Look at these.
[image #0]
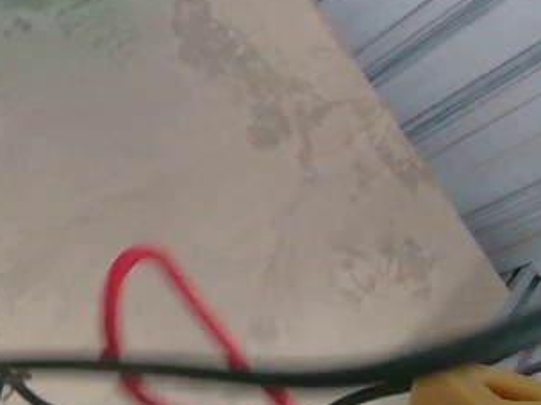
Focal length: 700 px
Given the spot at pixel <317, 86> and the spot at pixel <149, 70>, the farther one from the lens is the spot at pixel <317, 86>.
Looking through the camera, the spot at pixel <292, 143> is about 58.1cm away.
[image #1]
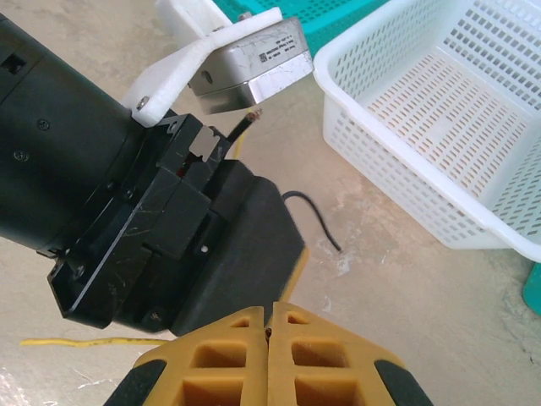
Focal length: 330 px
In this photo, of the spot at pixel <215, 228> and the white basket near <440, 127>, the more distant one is the white basket near <440, 127>.
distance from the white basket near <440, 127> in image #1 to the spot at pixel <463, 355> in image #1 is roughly 26.9cm
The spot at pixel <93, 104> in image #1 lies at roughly 10.0cm from the camera.
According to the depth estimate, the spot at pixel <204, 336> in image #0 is 43.0cm from the camera.
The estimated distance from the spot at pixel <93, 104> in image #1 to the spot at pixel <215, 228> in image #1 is 5.4cm.
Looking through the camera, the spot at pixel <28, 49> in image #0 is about 42.4cm away.
